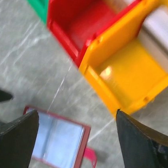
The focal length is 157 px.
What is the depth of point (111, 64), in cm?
31.0
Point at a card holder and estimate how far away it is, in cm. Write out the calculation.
Position in the image: (58, 145)
Opposite edges: (50, 166), (66, 118)
Span in pixels = √((66 - 50)² + (166 - 118)²) = 51 px
Actual span ≈ 10.6 cm
Distance = focal length · actual span / span in pixels = 157 · 10.6 / 51 = 32.6 cm
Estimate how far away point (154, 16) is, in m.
0.242
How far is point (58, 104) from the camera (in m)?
0.338
